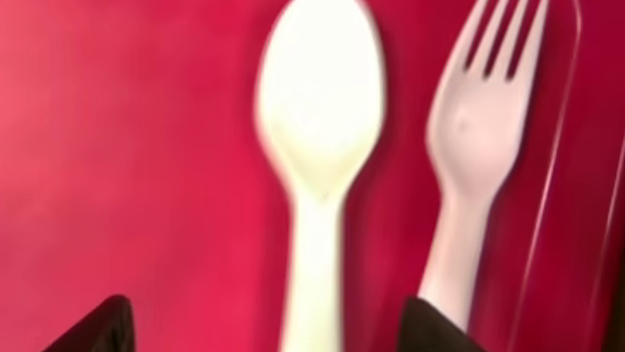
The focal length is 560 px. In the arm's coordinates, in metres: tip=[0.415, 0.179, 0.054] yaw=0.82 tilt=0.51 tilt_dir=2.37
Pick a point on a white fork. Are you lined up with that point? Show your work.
White fork: at (476, 138)
Where the gripper would land: (263, 262)
Offset right in the picture: about 0.056 m
Offset up in the picture: about 0.035 m
Picture right, in the arm's axes = (cos(yaw), sin(yaw)) = (cos(0.82), sin(0.82)) = (0.682, 0.731)
Picture up, in the arm's axes = (-sin(yaw), cos(yaw)) = (-0.731, 0.682)
Move = offset right * picture right + offset up * picture up = 0.056 * (0.682, 0.731) + 0.035 * (-0.731, 0.682) = (0.013, 0.065) m
Goal = tip + move = (0.415, 0.179) + (0.013, 0.065) = (0.428, 0.244) m
Distance to move = sqrt(0.013^2 + 0.065^2) = 0.066 m
Lined up (within 0.02 m)? 0.066 >= 0.02, so no
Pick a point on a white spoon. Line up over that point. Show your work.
White spoon: at (320, 138)
Where the gripper would land: (263, 262)
Offset right in the picture: about 0.015 m
Offset up in the picture: about 0.034 m
Picture right, in the arm's axes = (cos(yaw), sin(yaw)) = (cos(0.82), sin(0.82)) = (0.682, 0.731)
Picture up, in the arm's axes = (-sin(yaw), cos(yaw)) = (-0.731, 0.682)
Move = offset right * picture right + offset up * picture up = 0.015 * (0.682, 0.731) + 0.034 * (-0.731, 0.682) = (-0.015, 0.034) m
Goal = tip + move = (0.415, 0.179) + (-0.015, 0.034) = (0.400, 0.213) m
Distance to move = sqrt((-0.015)^2 + 0.034^2) = 0.037 m
Lined up already (within 0.02 m)? 0.037 >= 0.02, so no
